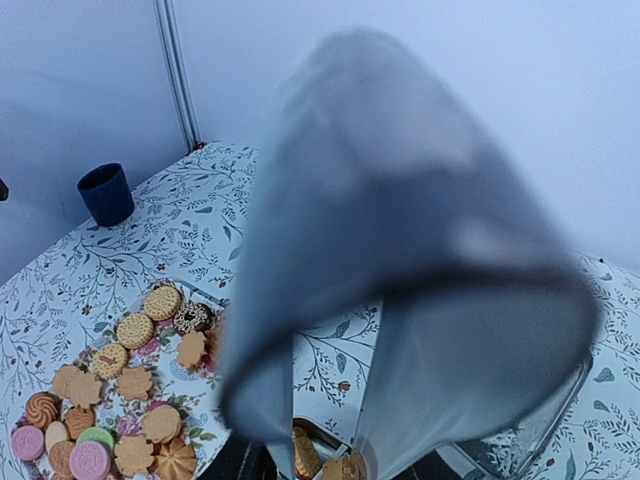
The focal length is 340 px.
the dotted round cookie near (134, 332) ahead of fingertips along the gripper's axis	20.1 cm
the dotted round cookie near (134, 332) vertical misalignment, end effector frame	15.5 cm down
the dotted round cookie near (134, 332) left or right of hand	left
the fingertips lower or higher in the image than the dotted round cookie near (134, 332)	lower
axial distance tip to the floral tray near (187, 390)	14.4 cm
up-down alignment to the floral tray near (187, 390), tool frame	17.6 cm down
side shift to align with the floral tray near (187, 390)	13.4 cm to the left
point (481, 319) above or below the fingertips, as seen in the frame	above
